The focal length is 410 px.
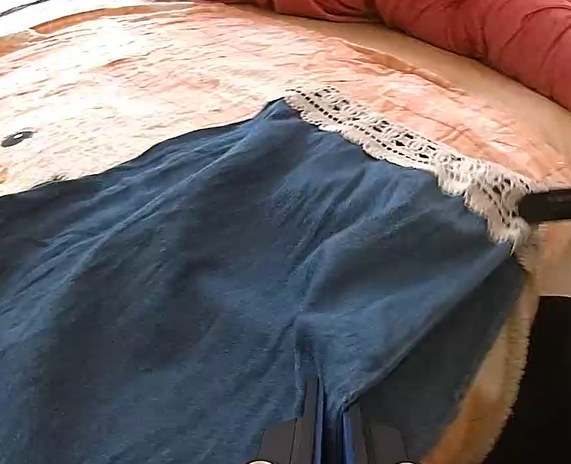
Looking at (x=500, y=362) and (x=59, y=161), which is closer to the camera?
(x=500, y=362)

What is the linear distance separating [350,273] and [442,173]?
110mm

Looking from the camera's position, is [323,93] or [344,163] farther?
[323,93]

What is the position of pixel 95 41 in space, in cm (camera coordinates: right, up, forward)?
(-29.5, 30.1, 53.1)

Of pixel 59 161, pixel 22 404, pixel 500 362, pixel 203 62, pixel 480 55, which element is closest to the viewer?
pixel 22 404

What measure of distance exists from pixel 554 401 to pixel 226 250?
20.4cm

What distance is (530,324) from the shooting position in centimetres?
20.9

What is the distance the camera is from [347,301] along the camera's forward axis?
161 mm

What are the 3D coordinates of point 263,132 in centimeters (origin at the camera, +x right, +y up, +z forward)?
(-1.6, 6.6, 26.7)

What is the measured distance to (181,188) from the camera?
0.214m

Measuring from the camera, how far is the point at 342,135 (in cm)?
28.2

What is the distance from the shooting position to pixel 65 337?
5.52 inches

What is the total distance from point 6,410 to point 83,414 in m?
0.033

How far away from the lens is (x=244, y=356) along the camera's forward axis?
5.90 inches

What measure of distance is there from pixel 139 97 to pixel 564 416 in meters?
0.431

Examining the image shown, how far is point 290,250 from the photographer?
0.641 feet

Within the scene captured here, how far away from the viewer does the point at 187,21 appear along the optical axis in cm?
62.1
